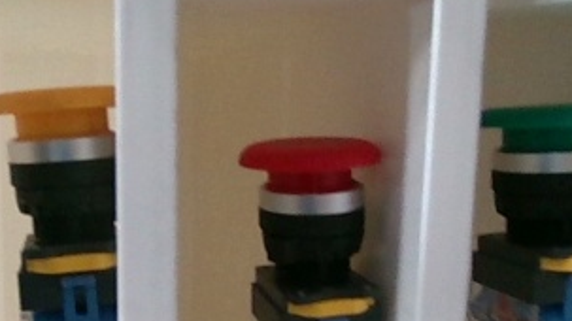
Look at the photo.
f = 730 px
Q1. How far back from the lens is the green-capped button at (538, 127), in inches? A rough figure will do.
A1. 8 inches

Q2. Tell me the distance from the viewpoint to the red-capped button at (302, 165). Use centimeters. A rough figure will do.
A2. 19 centimeters

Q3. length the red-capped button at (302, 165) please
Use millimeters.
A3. 35 millimeters

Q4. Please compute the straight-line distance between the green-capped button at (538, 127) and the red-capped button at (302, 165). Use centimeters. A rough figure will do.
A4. 6 centimeters

